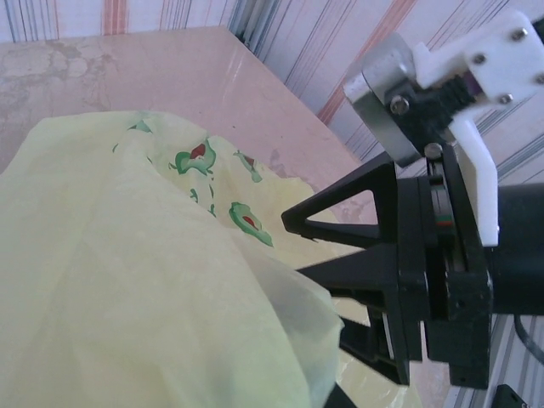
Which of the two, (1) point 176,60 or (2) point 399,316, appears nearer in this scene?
(2) point 399,316

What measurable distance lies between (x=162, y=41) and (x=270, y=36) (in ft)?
0.78

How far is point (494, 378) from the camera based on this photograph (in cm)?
44.2

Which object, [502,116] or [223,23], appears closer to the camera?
[502,116]

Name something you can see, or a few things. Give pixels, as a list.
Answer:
- bag (127,280)

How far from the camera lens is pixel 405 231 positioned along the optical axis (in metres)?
0.13

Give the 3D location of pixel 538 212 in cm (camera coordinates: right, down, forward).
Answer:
(10.3, 0.4, 12.5)

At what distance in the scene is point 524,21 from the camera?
0.08m

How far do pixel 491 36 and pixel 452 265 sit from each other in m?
0.07

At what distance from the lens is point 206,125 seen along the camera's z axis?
0.49 meters

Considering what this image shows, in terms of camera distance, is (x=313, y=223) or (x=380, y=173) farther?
(x=313, y=223)

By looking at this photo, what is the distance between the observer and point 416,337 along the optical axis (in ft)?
0.41

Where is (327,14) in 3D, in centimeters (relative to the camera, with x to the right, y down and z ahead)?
(10.8, -34.0, 59.7)

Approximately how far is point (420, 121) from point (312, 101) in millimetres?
619

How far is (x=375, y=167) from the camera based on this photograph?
0.562 feet

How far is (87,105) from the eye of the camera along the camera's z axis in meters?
0.42

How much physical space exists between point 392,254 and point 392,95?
2.33 inches

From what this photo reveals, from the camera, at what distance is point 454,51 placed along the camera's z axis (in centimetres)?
9.4
